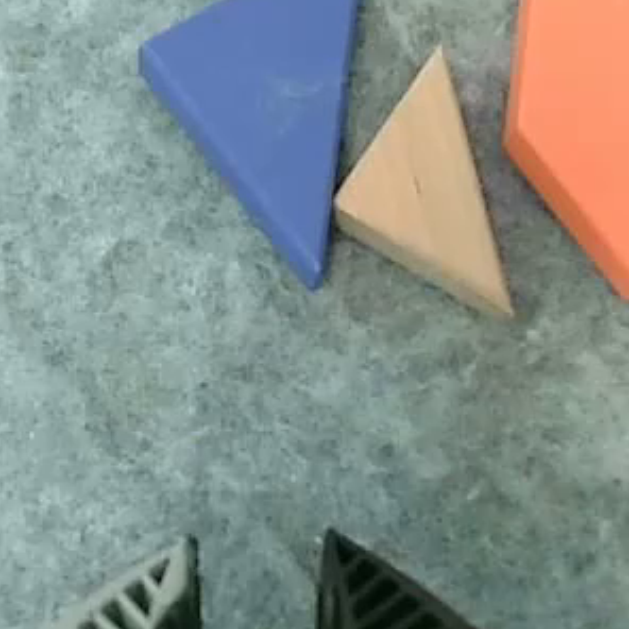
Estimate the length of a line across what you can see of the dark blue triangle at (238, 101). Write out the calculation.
Physical size ≈ 3.2 cm
Opposite edges: (151, 91), (343, 114)
Apparent size = sqrt((343 - 151)^2 + (114 - 91)^2) = 193 px
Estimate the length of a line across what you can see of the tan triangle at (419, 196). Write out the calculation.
Physical size ≈ 2.4 cm
Opposite edges: (337, 219), (478, 181)
Apparent size = sqrt((478 - 337)^2 + (219 - 181)^2) = 146 px
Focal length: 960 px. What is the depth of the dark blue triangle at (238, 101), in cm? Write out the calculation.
Depth = focal length * physical size / apparent size = 960 * 3.2 / 193 = 15.9 cm
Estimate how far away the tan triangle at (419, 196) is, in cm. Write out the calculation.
Depth = focal length * physical size / apparent size = 960 * 2.4 / 146 = 15.8 cm
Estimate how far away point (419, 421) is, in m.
0.156
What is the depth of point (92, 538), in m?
0.151
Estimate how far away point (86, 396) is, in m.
0.156
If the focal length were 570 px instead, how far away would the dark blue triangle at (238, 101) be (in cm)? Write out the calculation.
Depth = focal length * physical size / apparent size = 570 * 3.2 / 193 = 9.5 cm
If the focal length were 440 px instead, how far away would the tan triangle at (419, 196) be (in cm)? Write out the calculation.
Depth = focal length * physical size / apparent size = 440 * 2.4 / 146 = 7.2 cm
